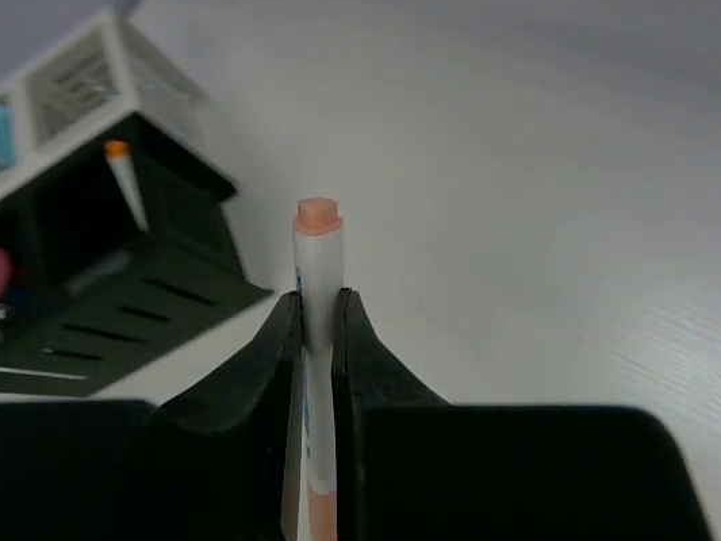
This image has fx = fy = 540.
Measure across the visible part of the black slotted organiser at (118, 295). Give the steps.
Physical size ~ 15.5 cm
Edge pixels: (25, 183), (131, 371)
Apparent size = sqrt((131 - 25)**2 + (371 - 183)**2) = 216 px
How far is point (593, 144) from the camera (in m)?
0.36
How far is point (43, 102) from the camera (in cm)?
40.9
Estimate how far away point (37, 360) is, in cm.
34.3
